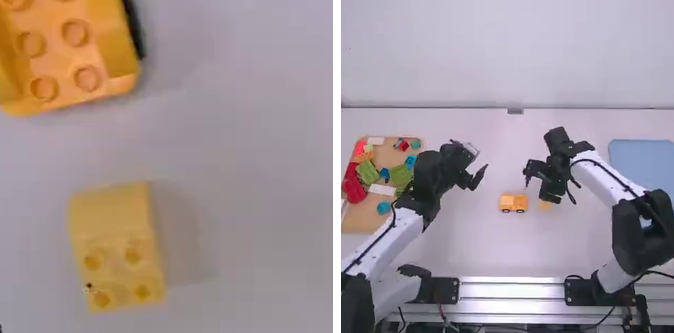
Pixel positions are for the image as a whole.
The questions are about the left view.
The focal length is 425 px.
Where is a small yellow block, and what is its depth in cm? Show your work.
Location: (119, 247)
Endpoints: (105, 188), (127, 306)
Span in pixels = sqrt((127 - 105)^2 + (306 - 188)^2) = 120 px
True span: about 4.8 cm
Depth = focal length * true span / span in pixels = 425 * 4.8 / 120 = 17.0 cm
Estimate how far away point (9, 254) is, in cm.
18.6
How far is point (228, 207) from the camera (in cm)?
18.7
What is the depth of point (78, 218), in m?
0.162
